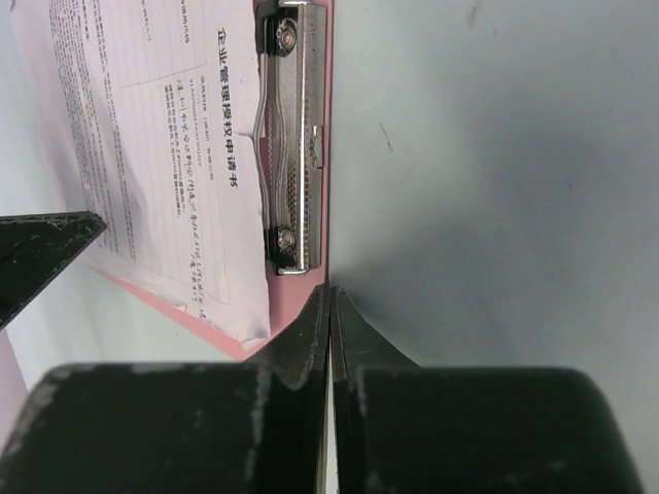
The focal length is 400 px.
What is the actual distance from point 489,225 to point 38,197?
40.8cm

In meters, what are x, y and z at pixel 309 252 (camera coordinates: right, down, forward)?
(-0.007, 0.002, 0.158)

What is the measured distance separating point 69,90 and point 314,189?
22.7cm

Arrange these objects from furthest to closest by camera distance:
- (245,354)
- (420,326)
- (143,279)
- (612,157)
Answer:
(143,279) > (245,354) > (420,326) > (612,157)

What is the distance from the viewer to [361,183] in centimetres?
14.3

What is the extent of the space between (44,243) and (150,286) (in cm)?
6.5

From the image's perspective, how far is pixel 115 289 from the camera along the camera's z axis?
11.95 inches

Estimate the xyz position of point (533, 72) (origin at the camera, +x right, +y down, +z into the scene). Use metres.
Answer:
(0.051, -0.043, 0.102)

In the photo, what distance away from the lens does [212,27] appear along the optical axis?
0.161 m

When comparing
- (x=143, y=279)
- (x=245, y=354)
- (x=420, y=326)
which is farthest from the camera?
(x=143, y=279)

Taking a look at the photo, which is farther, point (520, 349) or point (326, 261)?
point (326, 261)

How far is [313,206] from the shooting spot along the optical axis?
6.02 inches

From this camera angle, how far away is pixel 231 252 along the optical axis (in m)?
0.187

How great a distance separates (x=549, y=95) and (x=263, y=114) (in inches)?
3.68

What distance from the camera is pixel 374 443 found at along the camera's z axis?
1.43 inches

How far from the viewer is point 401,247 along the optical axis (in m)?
0.138

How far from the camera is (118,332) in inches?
12.56

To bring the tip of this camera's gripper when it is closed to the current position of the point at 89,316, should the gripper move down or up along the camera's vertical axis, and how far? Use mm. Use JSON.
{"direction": "down", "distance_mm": 42}

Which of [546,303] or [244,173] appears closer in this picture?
[546,303]

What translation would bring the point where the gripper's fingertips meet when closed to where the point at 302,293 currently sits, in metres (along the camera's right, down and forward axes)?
(-0.009, 0.002, 0.020)

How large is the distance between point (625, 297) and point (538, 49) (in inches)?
2.48

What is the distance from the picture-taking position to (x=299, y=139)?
14.7 centimetres

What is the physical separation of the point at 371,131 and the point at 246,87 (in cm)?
5.1

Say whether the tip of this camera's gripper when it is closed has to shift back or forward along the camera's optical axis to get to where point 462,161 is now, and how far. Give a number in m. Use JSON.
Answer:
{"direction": "back", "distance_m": 0.030}

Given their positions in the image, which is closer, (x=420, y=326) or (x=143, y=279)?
(x=420, y=326)

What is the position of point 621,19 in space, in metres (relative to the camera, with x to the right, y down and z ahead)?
(0.063, -0.049, 0.089)

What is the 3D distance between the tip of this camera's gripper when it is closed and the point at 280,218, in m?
0.035
